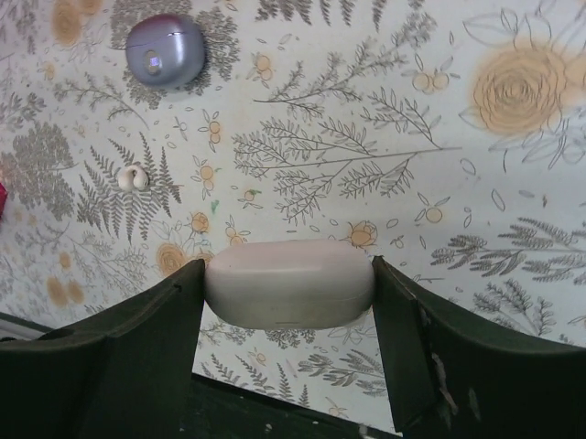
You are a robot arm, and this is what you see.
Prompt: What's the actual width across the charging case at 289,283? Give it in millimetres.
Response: The charging case at 289,283: about 32 millimetres.

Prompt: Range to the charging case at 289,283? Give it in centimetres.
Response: Somewhere near 12 centimetres.

